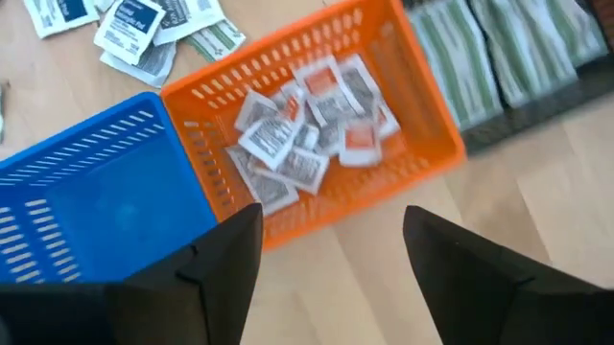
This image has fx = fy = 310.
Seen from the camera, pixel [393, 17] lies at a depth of 17.8 centimetres.
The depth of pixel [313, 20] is 17.7 centimetres.
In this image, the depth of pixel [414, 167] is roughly 19.6 centimetres.
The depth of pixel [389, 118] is 22.8 centimetres.
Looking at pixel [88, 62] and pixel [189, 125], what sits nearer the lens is pixel [189, 125].
